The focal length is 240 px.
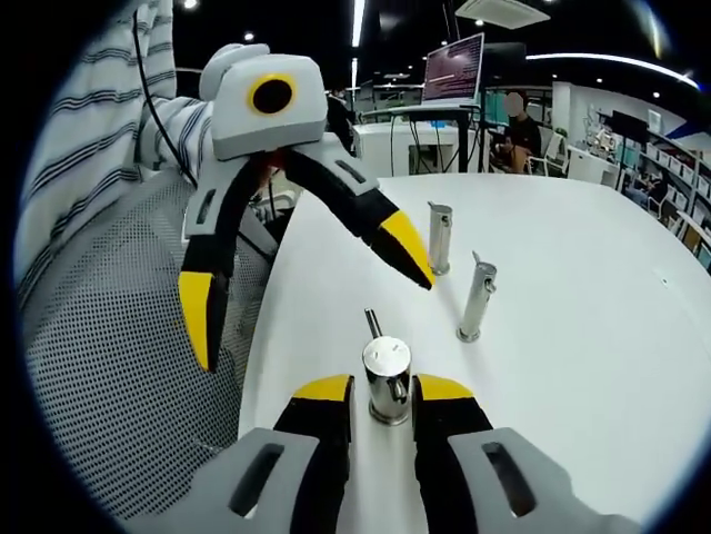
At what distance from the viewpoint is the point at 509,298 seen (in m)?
0.188

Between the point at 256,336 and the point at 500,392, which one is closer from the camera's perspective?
the point at 500,392

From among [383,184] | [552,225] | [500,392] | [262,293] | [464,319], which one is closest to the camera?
[500,392]

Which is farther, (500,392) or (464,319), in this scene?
(464,319)

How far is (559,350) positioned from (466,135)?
78.8cm

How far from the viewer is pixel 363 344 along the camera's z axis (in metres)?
0.169

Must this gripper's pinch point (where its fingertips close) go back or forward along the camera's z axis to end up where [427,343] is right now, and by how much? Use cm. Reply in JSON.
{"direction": "forward", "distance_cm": 3.8}

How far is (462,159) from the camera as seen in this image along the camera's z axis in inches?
28.93

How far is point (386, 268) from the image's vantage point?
23.9cm

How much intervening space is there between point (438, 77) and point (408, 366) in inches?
34.57

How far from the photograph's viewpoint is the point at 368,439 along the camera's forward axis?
112 mm

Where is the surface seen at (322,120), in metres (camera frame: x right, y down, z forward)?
(-0.032, -0.099, 0.129)

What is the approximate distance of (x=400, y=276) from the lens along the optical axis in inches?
8.98

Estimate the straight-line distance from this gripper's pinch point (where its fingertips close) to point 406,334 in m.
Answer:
0.054

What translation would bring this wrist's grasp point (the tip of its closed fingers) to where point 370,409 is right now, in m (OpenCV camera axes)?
(-0.005, 0.022, 0.001)

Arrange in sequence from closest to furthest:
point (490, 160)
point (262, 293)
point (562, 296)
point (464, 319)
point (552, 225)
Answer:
point (464, 319), point (562, 296), point (262, 293), point (552, 225), point (490, 160)

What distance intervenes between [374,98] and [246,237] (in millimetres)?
5674

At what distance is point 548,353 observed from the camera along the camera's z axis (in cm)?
13.7

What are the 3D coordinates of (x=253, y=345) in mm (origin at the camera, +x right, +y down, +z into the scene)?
(-98, 61, 173)

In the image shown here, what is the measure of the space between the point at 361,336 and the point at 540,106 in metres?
6.390

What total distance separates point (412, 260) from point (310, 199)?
36.2 centimetres

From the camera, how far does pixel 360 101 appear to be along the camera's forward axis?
172.01 inches

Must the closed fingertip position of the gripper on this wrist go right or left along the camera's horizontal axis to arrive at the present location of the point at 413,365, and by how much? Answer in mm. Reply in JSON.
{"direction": "right", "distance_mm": 25}

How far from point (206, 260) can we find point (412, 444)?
0.148 m

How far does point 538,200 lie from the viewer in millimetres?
370

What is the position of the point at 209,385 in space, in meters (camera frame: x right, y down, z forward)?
(-0.137, 0.095, 0.147)
